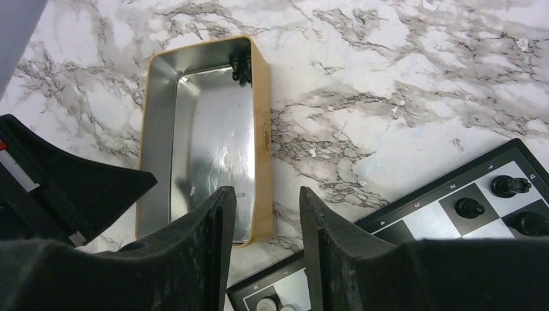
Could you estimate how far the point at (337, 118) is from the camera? about 27.7 cm
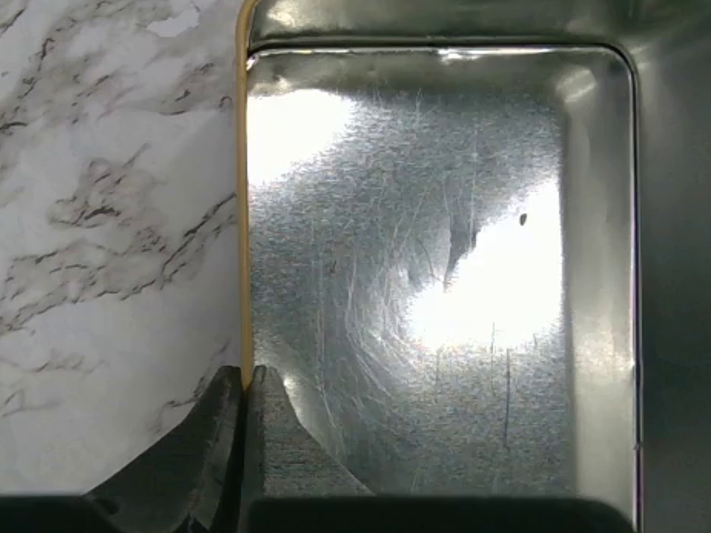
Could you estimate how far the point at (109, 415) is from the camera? about 18.5 cm
